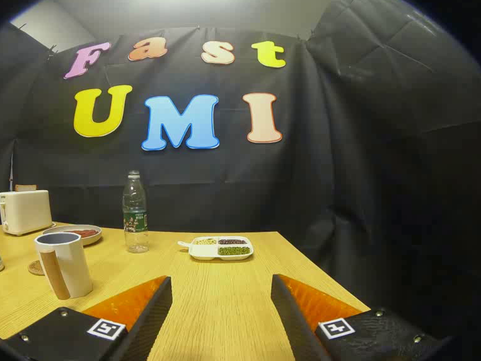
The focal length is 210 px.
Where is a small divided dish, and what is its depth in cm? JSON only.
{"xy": [202, 251], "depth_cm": 44.1}
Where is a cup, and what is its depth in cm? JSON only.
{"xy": [58, 245], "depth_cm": 20.2}
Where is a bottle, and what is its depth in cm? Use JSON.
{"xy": [134, 197], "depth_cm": 47.2}
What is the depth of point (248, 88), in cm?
89.4
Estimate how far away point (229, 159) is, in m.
0.894
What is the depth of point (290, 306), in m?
0.098
